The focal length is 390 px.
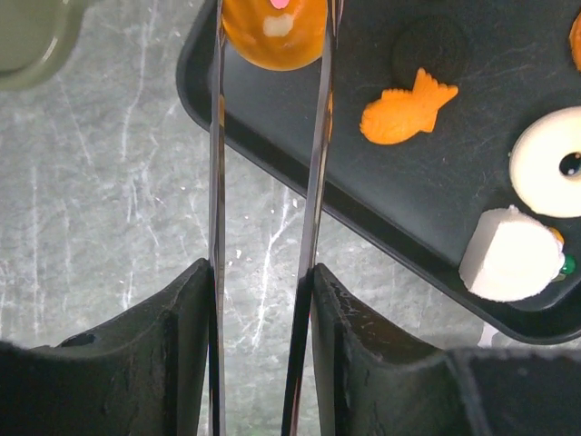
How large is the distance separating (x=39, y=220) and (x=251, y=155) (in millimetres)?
235

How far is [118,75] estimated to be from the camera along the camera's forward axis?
31.0 centimetres

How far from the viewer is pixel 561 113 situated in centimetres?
23.9

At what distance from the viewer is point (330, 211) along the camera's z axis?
0.927ft

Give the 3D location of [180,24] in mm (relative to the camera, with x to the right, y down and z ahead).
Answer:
(-82, -144, 289)

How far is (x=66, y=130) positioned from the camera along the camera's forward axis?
1.095 ft

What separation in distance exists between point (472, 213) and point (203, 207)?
21.0cm

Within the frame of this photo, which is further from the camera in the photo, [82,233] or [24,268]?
[24,268]

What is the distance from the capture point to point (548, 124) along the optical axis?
0.241 meters

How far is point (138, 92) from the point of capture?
311 millimetres

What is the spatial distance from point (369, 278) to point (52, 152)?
0.299 m

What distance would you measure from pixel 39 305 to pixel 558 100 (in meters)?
0.491

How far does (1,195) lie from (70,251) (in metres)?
0.086

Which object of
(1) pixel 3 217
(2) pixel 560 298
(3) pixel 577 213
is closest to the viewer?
(3) pixel 577 213

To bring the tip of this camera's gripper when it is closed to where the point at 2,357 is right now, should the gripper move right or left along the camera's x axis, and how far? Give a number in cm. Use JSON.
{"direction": "left", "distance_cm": 1.6}

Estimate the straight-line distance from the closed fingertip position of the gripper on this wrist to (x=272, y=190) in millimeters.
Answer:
169

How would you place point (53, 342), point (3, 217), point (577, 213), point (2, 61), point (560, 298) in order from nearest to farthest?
point (577, 213) < point (560, 298) < point (2, 61) < point (3, 217) < point (53, 342)

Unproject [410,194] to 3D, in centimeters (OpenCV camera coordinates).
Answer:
(8.9, -1.7, 29.2)

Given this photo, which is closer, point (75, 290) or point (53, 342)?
point (75, 290)

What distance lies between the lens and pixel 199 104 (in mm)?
287

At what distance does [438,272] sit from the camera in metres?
0.287

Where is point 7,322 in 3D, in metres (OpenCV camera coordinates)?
(-0.312, 0.116, 0.418)

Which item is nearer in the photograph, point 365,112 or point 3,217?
point 365,112

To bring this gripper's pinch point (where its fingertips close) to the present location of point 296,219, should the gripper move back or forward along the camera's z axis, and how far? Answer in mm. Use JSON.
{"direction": "forward", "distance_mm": 168}

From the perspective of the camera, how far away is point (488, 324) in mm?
311

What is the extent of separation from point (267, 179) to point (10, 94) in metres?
0.241

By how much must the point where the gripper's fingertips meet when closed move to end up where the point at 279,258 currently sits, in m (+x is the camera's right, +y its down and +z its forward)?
(0.000, 0.016, 0.181)
